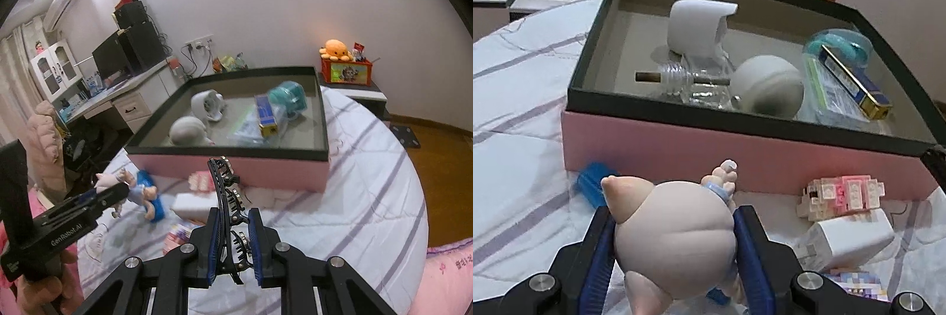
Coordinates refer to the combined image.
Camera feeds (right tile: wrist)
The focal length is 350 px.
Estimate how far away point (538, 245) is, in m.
0.157
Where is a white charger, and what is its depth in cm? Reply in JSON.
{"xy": [845, 243], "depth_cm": 15.2}
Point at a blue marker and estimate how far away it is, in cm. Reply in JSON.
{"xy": [590, 186], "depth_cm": 17.8}
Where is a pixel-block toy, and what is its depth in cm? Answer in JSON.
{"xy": [859, 283], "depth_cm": 14.9}
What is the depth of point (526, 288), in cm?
7.3
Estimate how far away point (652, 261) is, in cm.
9.2
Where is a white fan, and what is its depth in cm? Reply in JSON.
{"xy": [700, 28], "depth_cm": 26.9}
